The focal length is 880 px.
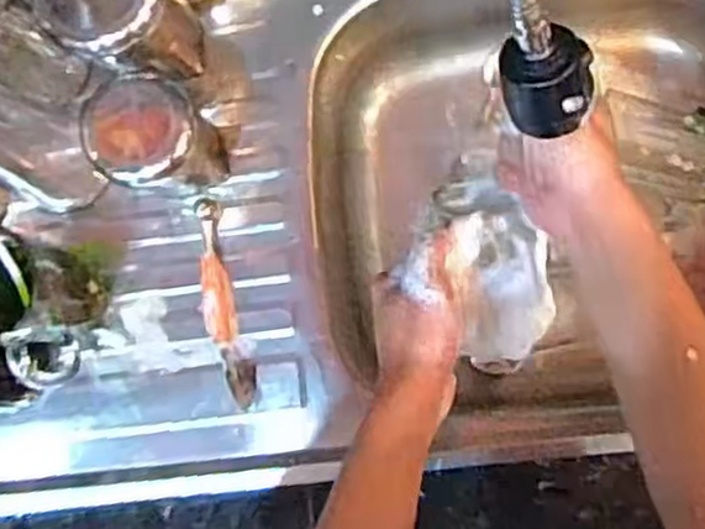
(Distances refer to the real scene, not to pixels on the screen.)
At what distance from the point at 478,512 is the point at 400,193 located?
0.295m

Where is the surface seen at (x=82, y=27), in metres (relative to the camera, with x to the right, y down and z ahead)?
(-0.180, -0.159, 0.606)

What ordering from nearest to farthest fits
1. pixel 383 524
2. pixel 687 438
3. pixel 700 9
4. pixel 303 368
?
pixel 687 438
pixel 383 524
pixel 303 368
pixel 700 9

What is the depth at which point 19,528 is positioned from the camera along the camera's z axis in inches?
26.69

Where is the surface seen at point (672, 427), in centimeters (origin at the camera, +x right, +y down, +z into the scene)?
(16.7, 8.5, 45.1)

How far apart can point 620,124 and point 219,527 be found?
45.2 cm

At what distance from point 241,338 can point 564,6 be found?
40.9 centimetres

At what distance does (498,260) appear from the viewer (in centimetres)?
58.1

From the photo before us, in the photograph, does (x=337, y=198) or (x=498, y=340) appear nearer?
(x=498, y=340)

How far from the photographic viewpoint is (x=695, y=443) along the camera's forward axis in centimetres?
44.1

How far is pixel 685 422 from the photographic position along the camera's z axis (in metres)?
0.446

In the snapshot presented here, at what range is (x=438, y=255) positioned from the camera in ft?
1.782

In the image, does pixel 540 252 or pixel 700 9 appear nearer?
pixel 540 252

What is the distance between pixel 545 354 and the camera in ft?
2.437

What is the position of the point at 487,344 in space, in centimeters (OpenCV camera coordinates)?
(9.3, 5.5, 60.4)

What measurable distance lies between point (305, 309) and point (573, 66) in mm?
303

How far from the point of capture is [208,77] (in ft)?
2.291

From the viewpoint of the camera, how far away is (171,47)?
2.118ft

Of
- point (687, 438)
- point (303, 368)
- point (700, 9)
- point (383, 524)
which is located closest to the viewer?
point (687, 438)

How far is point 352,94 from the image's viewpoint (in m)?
0.736

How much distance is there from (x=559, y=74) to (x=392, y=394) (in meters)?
0.206

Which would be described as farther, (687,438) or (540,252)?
(540,252)

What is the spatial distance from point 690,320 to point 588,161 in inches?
4.29
